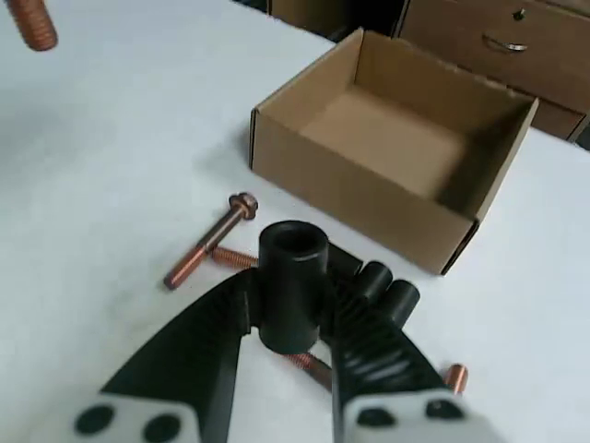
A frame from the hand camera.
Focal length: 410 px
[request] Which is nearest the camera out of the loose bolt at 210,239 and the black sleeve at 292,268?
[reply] the black sleeve
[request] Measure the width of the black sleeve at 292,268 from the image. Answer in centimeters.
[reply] 2 cm
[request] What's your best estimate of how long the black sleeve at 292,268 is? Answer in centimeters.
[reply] 4 cm
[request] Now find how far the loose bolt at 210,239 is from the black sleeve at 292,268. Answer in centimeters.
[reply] 14 cm
